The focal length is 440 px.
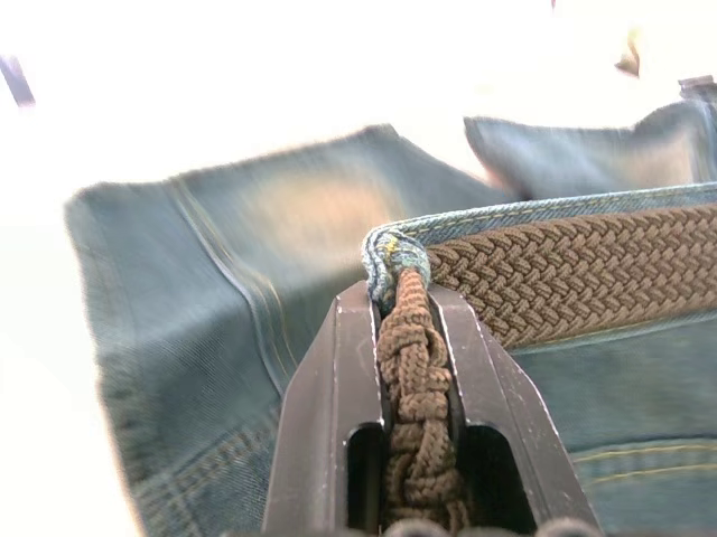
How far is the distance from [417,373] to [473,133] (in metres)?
0.333

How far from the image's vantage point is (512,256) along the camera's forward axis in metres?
0.109

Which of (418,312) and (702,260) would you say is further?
(702,260)

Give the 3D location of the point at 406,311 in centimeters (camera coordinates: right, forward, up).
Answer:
(0.8, 7.0, -0.7)

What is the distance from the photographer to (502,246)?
0.109 metres

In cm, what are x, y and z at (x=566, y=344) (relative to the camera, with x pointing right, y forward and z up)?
(6.2, 12.9, -2.3)

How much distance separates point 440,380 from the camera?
0.202ft

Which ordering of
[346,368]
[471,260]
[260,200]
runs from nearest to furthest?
1. [346,368]
2. [471,260]
3. [260,200]

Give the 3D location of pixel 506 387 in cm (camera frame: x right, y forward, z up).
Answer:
(2.1, 6.1, -1.7)

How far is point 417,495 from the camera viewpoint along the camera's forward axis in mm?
57

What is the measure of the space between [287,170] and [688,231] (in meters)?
0.239

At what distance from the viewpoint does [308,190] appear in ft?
0.971

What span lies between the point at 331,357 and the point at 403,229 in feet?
0.150

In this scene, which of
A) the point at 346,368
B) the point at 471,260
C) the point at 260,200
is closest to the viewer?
the point at 346,368

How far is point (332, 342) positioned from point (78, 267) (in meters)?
0.209

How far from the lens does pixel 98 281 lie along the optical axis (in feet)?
0.707

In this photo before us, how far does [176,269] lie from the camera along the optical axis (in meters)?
0.227

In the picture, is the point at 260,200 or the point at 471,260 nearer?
the point at 471,260

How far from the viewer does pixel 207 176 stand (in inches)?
11.38

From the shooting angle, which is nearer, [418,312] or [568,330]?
[418,312]

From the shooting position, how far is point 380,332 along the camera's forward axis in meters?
0.068

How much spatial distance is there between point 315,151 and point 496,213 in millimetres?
237

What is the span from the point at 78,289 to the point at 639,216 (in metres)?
0.241
